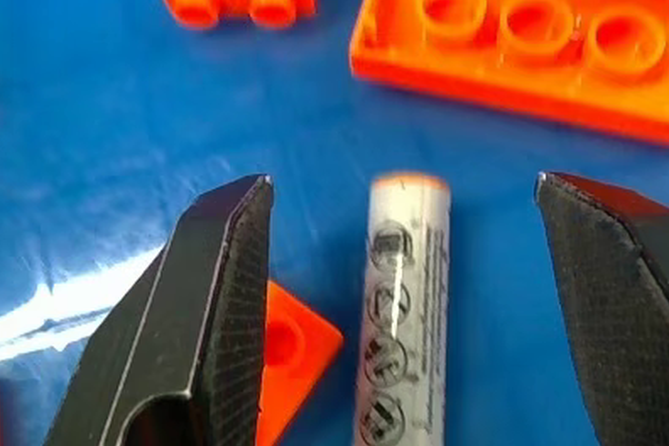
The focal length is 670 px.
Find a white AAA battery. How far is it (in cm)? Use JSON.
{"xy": [402, 335], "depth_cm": 11.0}
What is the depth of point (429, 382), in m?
0.108
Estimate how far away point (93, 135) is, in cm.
13.7
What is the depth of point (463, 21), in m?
0.129
